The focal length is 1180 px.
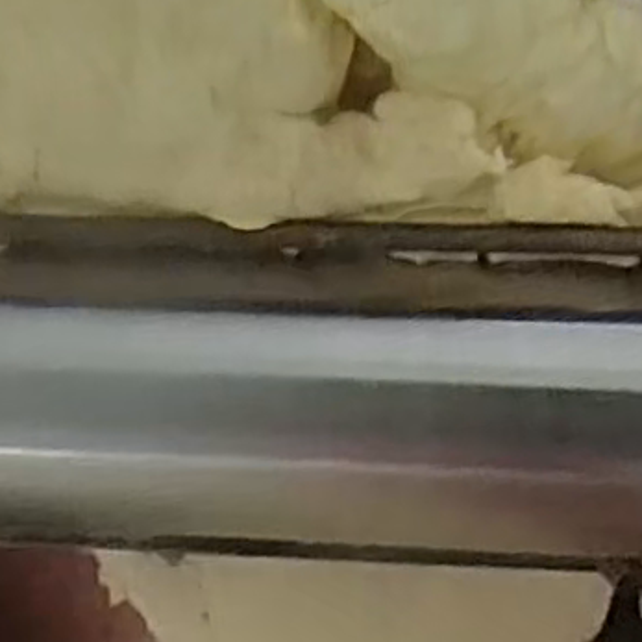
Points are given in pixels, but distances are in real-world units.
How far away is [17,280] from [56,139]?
0.220 feet

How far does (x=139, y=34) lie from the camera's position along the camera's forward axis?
0.304 m

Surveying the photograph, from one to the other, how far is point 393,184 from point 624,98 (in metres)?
0.069

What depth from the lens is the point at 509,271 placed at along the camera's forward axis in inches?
14.73

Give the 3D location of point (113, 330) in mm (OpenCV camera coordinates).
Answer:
(-72, 3, 404)

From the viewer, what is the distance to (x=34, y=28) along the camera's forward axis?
1.023 feet

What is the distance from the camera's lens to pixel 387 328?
0.406 metres

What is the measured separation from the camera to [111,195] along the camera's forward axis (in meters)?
0.344

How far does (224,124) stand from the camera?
31.9 cm

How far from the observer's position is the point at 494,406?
16.20 inches

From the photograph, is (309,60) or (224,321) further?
(224,321)

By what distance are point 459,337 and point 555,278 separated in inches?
1.58

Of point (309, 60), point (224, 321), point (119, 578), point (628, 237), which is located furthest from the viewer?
point (119, 578)

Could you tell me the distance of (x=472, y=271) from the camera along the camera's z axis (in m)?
0.374

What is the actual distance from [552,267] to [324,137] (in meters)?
0.092

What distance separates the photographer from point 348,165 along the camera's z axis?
33.5 cm

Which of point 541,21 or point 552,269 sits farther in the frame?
point 552,269

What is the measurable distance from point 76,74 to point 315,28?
69mm

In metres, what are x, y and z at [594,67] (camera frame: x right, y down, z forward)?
(0.075, -0.070, 0.324)

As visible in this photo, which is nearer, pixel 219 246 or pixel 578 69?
pixel 578 69

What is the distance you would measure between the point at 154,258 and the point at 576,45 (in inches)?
5.84

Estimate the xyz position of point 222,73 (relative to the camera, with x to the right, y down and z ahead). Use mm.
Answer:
(-26, -66, 308)

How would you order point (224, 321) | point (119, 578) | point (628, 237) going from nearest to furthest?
point (628, 237) → point (224, 321) → point (119, 578)
